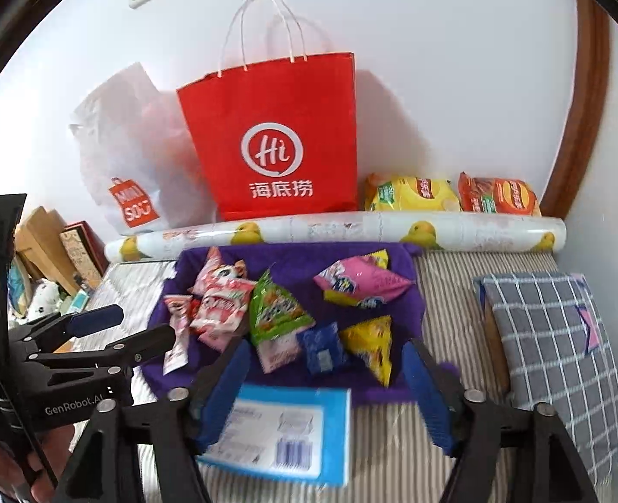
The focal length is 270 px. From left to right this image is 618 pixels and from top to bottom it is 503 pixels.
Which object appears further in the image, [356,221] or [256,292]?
[356,221]

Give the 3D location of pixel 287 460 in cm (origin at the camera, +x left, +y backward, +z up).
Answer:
(2.1, -16.6, -16.8)

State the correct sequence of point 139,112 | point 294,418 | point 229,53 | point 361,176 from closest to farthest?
point 294,418, point 139,112, point 229,53, point 361,176

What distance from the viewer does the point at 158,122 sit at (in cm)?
32.2

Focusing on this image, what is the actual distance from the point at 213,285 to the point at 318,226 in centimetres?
16.0

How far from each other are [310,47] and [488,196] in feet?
1.305

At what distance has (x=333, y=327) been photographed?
0.926 ft

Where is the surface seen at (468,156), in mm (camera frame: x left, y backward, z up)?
(-303, -421, 191)

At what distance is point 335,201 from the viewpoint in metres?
0.390

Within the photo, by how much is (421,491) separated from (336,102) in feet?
1.439

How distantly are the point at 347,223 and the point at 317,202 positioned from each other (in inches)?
2.55

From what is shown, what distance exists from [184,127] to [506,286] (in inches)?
21.22

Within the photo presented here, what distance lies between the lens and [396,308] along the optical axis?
305mm

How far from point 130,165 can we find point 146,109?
0.285ft

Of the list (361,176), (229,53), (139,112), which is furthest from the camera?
(361,176)

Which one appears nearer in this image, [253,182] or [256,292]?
[256,292]

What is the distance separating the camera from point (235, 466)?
16.4 cm

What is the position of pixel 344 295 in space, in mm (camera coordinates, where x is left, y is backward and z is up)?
(-40, -295, -50)

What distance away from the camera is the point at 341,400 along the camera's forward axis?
0.200 metres

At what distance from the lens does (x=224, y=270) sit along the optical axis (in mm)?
332

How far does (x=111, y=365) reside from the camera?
9.5cm

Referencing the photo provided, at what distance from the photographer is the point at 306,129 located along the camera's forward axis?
31.1cm

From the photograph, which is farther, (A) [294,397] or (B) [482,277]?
(B) [482,277]
